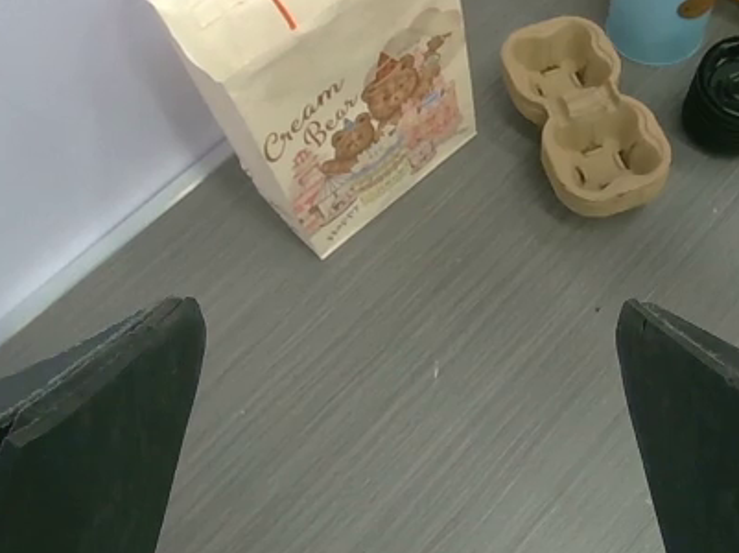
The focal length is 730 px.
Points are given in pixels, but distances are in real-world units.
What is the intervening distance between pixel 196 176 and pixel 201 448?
29.3 centimetres

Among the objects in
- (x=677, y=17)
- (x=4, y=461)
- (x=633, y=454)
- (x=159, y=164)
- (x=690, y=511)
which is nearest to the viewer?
(x=4, y=461)

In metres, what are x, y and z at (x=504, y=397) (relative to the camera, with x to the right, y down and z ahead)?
(0.118, 0.105, 0.633)

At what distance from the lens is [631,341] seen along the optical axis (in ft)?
0.457

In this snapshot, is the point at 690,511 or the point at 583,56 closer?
the point at 690,511

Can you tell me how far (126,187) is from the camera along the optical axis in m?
0.770

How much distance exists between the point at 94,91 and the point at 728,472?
67.2 centimetres

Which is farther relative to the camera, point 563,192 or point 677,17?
point 677,17

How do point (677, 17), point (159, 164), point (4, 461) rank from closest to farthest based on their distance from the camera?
point (4, 461), point (677, 17), point (159, 164)

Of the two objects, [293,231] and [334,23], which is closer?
[334,23]

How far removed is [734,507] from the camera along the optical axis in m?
0.095

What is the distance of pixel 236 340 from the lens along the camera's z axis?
2.292 ft

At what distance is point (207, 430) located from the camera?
0.667 meters

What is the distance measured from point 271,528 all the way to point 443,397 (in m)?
0.179

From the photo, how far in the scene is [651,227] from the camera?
2.207 feet

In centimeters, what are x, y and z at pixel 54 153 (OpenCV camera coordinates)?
(-29.0, -11.4, 68.1)

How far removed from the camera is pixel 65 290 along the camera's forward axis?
2.473 feet

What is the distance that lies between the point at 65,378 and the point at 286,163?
1.607 ft

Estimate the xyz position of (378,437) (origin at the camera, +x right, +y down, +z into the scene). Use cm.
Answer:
(0.9, 13.9, 63.8)

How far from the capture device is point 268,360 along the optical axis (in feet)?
2.246

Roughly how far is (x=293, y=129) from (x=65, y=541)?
1.597ft

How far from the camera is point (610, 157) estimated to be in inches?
26.62

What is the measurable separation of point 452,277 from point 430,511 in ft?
0.689
